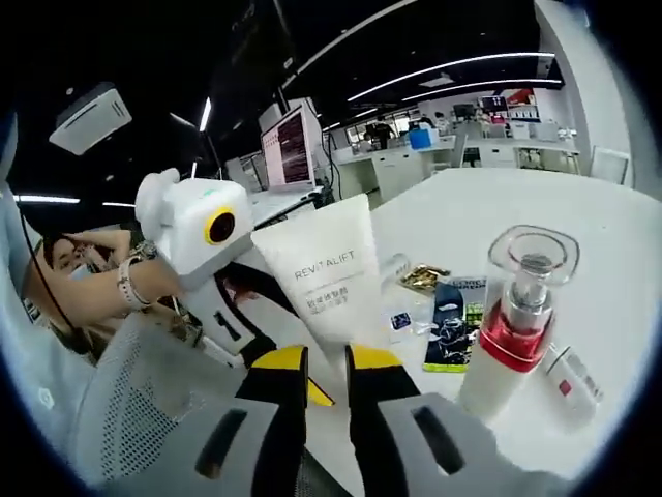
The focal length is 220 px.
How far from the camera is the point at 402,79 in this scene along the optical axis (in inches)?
137.22

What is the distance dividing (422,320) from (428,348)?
0.045m

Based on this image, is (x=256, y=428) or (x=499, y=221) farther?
(x=499, y=221)

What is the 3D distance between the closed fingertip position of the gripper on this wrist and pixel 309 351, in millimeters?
158

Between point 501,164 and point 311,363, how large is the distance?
92.42 inches

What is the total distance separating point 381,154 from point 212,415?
3023 millimetres

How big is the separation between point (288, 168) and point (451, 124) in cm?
481.5

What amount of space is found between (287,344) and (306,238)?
0.239 m

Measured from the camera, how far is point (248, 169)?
15.283 feet

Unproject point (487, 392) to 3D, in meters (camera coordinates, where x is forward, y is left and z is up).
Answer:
(0.072, -0.084, -0.076)

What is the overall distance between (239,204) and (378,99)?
5492 millimetres

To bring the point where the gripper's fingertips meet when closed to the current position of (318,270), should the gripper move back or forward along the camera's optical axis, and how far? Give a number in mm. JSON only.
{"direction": "back", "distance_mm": 28}

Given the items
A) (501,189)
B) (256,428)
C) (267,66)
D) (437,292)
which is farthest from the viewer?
(501,189)

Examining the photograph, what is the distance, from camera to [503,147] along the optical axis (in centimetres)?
142.7

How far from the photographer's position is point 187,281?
0.417 ft

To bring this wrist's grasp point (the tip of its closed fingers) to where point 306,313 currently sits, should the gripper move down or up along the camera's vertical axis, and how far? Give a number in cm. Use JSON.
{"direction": "up", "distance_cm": 2.3}

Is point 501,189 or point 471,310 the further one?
point 501,189

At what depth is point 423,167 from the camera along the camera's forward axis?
2.314 metres

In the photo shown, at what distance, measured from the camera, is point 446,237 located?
0.395m

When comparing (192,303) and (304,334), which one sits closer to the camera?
(192,303)

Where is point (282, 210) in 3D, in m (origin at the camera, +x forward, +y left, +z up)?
(0.516, 0.110, 0.093)

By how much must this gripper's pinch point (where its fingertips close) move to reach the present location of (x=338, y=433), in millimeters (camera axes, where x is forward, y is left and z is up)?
(21, 2, -116)

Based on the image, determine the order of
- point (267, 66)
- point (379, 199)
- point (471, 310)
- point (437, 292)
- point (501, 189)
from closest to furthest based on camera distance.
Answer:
point (471, 310) < point (437, 292) < point (267, 66) < point (501, 189) < point (379, 199)

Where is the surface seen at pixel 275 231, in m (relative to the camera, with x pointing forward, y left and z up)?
(0.094, 0.023, 0.008)

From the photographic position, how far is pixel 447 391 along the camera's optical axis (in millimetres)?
146

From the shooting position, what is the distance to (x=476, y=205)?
48.0cm

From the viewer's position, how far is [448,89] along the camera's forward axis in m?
3.422
